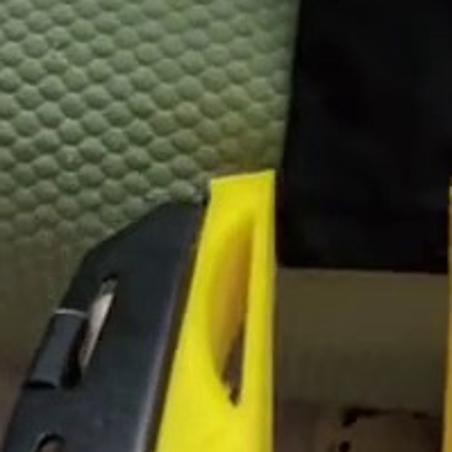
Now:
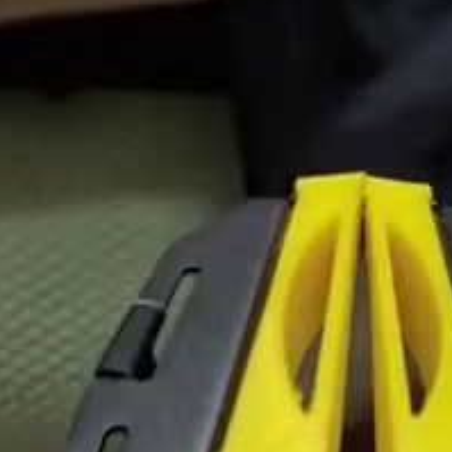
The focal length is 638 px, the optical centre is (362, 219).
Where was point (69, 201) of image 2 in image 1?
out of view
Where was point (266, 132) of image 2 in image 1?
out of view
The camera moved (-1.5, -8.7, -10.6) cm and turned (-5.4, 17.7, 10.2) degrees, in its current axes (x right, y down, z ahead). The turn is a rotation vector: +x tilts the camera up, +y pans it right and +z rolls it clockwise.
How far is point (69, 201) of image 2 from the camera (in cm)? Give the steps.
Same point in image 1: out of view, so can't triangulate
Depth by eye ≈ 26.6 cm
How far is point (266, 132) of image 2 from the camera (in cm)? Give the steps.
Same point in image 1: out of view, so can't triangulate
Depth by eye ≈ 29.9 cm
